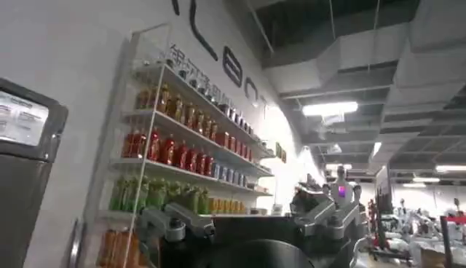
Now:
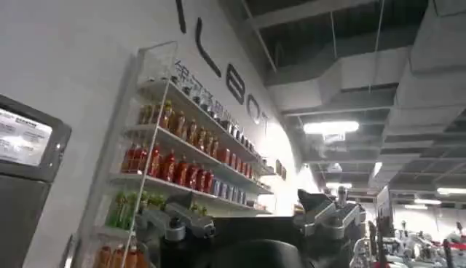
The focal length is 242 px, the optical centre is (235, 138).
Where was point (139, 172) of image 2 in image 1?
[139, 156]
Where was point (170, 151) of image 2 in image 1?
[169, 136]
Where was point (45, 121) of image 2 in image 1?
[40, 102]
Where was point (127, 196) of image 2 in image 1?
[129, 180]
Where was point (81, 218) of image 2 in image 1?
[85, 203]
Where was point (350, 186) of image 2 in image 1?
[350, 166]
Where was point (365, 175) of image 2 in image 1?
[365, 156]
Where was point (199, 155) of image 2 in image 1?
[198, 139]
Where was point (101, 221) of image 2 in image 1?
[105, 204]
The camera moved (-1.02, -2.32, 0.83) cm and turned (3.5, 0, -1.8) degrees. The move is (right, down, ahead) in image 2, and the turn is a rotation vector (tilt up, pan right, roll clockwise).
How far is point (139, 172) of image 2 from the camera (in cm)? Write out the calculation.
In image 1: (139, 156)
Lens distortion: small
Corrected for the turn = (139, 156) rotated by (-3.5, 0, 1.8) degrees = (138, 168)
Disparity in y = 168 - 172 = -4 px, too small to triangulate
Estimated depth ≈ 150.0 cm
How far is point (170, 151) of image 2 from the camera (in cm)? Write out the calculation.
In image 1: (169, 136)
Lens distortion: small
Corrected for the turn = (169, 136) rotated by (-3.5, 0, 1.8) degrees = (169, 149)
Disparity in y = 149 - 151 = -2 px, too small to triangulate
Estimated depth ≈ 181.7 cm
